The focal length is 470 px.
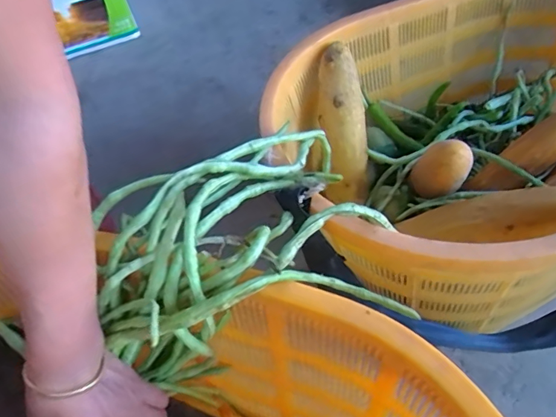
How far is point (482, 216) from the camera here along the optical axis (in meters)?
0.472

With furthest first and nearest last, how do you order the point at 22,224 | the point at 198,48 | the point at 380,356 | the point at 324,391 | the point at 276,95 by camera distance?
1. the point at 198,48
2. the point at 276,95
3. the point at 324,391
4. the point at 380,356
5. the point at 22,224

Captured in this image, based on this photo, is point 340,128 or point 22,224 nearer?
point 22,224

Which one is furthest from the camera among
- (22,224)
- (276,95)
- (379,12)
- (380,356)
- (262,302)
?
(379,12)

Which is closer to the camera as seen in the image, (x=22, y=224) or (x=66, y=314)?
(x=22, y=224)

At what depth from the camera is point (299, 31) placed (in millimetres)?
1271

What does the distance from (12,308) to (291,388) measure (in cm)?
28.8

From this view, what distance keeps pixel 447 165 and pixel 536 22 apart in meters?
0.352

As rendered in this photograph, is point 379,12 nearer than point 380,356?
No

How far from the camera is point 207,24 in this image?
1294 mm

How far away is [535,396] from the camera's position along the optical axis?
1.807 ft

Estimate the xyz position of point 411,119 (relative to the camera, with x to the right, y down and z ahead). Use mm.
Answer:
(210, -139, 715)

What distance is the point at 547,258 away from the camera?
372 millimetres

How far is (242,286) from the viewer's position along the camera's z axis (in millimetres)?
374

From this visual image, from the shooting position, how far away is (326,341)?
0.398 meters

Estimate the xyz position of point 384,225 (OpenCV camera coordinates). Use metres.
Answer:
(0.101, 0.016, 0.429)

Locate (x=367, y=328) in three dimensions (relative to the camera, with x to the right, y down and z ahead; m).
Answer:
(0.071, 0.094, 0.358)

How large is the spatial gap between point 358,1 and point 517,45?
0.607 metres

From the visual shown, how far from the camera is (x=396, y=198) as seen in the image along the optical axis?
617mm

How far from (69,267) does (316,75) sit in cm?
40.6

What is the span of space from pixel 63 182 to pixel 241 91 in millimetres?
811

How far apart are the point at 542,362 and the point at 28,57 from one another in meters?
0.652

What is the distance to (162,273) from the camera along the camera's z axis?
1.345 feet
